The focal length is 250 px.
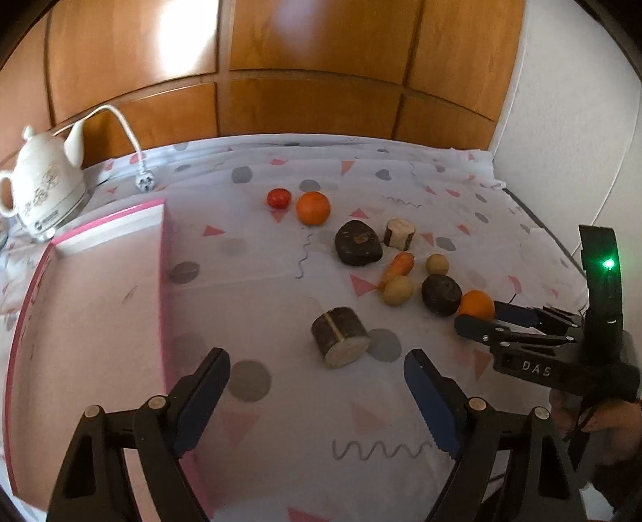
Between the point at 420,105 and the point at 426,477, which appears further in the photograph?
the point at 420,105

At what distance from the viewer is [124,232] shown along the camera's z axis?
0.229m

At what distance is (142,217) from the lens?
23.3 centimetres

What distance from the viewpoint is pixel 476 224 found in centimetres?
35.8

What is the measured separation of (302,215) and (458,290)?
179 millimetres

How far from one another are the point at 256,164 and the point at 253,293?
219 millimetres

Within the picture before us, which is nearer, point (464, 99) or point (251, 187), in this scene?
point (251, 187)

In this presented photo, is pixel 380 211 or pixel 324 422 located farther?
pixel 380 211

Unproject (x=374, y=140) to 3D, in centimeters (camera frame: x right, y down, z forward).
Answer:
(12.0, -27.1, 50.7)

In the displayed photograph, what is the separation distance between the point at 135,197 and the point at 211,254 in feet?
0.546

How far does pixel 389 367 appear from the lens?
0.549 ft

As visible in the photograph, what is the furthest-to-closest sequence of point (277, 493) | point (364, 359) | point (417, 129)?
point (417, 129) > point (364, 359) > point (277, 493)

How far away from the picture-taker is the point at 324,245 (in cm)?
26.0

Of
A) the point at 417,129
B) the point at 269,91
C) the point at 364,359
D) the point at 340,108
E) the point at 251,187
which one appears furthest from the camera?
the point at 417,129

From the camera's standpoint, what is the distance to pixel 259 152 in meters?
0.402

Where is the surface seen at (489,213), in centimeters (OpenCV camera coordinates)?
(32.6, -9.8, 40.3)

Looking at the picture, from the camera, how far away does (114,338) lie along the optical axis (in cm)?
14.4

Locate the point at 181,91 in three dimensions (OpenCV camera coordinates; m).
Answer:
(-0.248, -0.316, 0.328)

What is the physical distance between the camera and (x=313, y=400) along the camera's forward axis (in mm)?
144

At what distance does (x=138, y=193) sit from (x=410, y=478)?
0.461m

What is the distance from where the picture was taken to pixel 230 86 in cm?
36.0

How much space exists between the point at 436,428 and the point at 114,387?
0.198m

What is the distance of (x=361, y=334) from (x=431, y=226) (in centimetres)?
23.5
